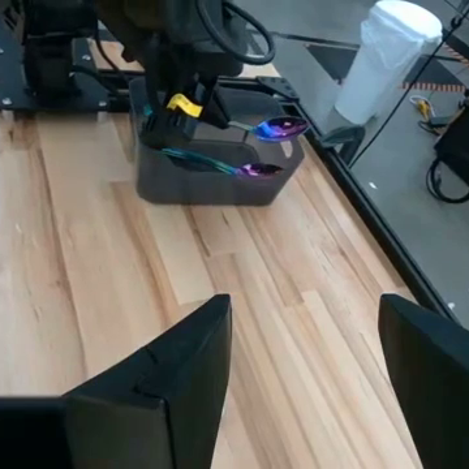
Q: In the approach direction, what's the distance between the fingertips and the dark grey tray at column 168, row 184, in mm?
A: 364 mm.
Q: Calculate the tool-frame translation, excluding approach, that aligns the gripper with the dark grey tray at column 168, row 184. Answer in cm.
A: Left 12.5 cm, down 5.5 cm.
